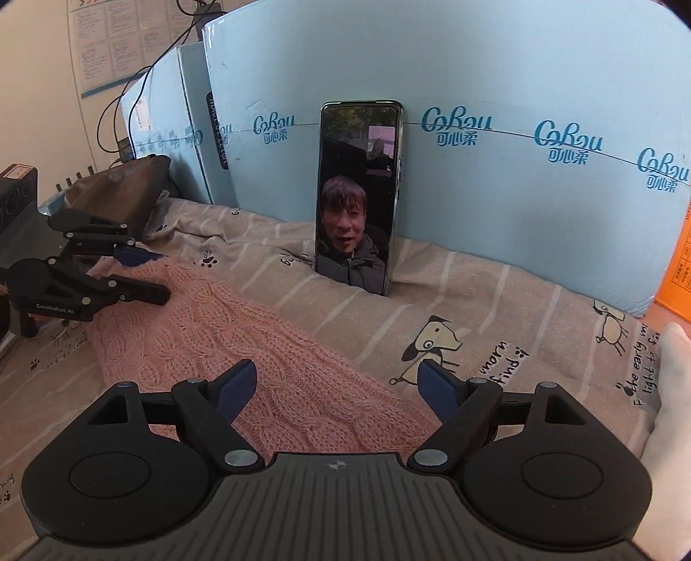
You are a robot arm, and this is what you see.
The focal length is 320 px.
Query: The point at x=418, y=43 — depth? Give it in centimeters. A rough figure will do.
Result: Approximately 18 centimeters
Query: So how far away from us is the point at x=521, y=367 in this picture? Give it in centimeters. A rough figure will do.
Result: Approximately 17 centimeters
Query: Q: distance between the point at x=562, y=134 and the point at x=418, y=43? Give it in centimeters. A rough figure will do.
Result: Approximately 12 centimeters
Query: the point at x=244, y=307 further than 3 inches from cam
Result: Yep
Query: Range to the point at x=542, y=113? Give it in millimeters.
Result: Approximately 168 millimeters
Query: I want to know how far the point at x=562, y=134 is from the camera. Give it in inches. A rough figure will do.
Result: Approximately 7 inches
